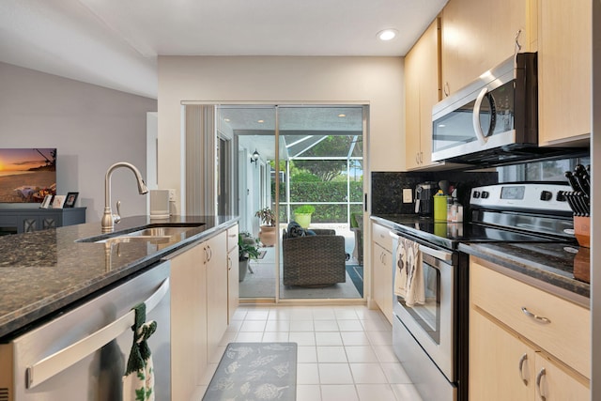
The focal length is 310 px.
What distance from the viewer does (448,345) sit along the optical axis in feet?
4.62

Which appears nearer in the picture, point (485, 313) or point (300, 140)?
point (485, 313)

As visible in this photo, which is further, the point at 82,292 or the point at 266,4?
the point at 266,4

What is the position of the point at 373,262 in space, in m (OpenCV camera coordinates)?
(0.70, 0.60, 3.04)

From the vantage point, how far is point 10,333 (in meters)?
0.57

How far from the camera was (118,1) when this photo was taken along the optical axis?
219 centimetres

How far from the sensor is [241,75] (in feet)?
9.98

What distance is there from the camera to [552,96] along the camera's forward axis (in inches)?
49.4

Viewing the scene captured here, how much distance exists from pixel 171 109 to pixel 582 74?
2980 mm

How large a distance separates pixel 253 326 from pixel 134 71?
3.15m

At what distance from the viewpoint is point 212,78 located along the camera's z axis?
3035 millimetres

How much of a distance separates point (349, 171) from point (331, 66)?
41.6 inches

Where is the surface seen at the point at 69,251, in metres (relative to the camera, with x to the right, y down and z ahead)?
(-0.82, 0.18, 1.12)

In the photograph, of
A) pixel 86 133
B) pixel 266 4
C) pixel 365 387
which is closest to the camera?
pixel 365 387

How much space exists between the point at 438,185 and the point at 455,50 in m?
1.19

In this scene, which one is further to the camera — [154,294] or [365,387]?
[365,387]

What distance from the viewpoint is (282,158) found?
130 inches

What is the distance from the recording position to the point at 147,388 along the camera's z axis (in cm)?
89

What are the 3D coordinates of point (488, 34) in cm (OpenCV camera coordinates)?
(100, -88, 168)

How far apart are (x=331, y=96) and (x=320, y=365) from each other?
2.33 metres

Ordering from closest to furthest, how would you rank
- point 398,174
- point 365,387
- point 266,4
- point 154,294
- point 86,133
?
point 154,294
point 365,387
point 266,4
point 398,174
point 86,133

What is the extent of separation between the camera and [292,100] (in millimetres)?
3068

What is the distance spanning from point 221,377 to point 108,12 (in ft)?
8.78
